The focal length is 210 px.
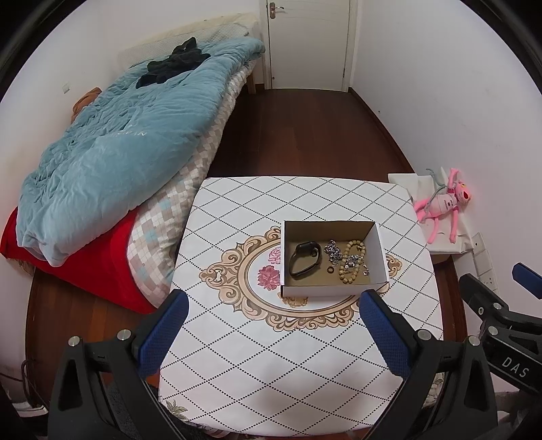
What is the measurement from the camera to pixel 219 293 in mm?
363

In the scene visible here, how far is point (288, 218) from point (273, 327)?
226mm

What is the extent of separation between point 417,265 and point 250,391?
41.4cm

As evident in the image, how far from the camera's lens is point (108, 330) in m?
0.69

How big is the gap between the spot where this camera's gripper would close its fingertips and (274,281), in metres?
0.25

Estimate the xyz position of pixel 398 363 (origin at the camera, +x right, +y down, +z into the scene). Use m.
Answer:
(0.052, 0.055, 0.061)

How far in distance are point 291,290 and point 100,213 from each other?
1.347ft

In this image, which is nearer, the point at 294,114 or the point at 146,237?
the point at 146,237

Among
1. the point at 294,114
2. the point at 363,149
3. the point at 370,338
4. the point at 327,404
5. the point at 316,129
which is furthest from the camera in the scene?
the point at 294,114

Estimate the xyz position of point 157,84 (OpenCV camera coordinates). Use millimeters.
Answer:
(-718, -904, 909)

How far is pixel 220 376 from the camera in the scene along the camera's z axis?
0.923ft

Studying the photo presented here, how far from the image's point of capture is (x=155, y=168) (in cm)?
41.7

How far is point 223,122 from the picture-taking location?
0.74m

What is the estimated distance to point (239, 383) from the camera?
0.28 m

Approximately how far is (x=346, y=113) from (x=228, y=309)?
1.85m

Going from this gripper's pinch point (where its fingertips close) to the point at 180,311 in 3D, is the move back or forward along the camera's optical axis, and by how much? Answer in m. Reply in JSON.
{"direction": "back", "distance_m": 0.035}

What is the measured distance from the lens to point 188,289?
367 millimetres

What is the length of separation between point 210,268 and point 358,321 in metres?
0.30

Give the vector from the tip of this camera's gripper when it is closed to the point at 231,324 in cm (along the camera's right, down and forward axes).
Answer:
(-7.2, 13.0, 20.2)

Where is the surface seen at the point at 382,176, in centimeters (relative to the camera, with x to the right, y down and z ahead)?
(67.9, -33.2, 113.5)

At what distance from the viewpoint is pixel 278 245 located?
1.350 feet

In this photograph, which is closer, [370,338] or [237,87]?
[370,338]

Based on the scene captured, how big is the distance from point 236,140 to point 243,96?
85.2cm

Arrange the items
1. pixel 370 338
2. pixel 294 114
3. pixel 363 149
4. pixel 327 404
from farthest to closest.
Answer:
pixel 294 114 → pixel 363 149 → pixel 370 338 → pixel 327 404

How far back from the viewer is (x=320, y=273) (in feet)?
1.23

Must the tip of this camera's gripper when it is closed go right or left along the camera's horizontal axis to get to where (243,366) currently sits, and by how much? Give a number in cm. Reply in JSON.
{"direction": "left", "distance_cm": 4.8}

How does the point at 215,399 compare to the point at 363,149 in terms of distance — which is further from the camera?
the point at 363,149
